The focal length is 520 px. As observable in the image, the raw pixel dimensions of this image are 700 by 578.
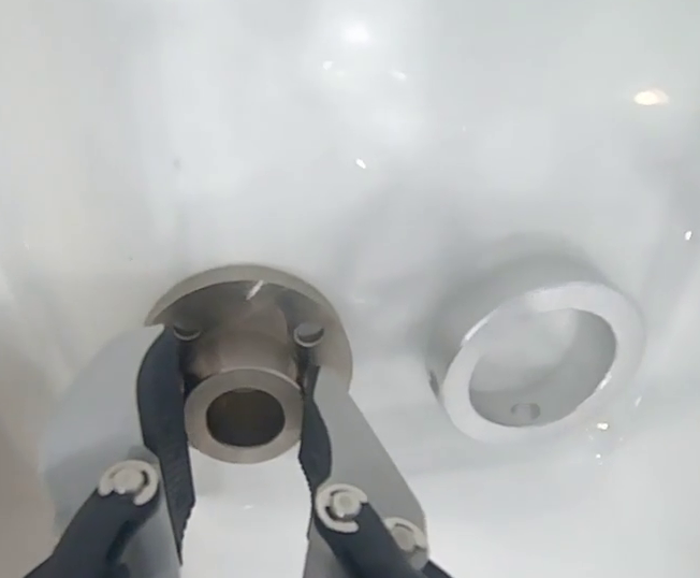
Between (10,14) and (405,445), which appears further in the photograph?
(405,445)

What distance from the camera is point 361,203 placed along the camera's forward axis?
121 mm

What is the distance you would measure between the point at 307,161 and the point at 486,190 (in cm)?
4.0

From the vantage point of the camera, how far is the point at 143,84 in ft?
0.324

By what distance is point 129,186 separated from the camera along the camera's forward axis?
106mm

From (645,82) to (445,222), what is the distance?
4.7 centimetres

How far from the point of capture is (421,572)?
83mm

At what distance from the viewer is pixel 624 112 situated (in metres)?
0.128

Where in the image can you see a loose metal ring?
(540, 361)

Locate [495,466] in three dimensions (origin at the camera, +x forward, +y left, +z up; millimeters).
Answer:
(172, -46, -57)

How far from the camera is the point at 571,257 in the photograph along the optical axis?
5.53 inches

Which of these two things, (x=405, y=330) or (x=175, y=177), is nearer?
(x=175, y=177)

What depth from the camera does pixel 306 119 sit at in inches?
4.35

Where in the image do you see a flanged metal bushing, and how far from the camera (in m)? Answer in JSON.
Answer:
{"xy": [242, 416], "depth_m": 0.120}

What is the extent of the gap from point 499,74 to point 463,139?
13 mm

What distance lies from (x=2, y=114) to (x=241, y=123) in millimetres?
47

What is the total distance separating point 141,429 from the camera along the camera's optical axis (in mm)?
92

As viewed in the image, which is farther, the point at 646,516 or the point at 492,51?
the point at 646,516

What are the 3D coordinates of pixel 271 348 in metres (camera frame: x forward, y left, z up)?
(0.120, 0.018, -0.013)
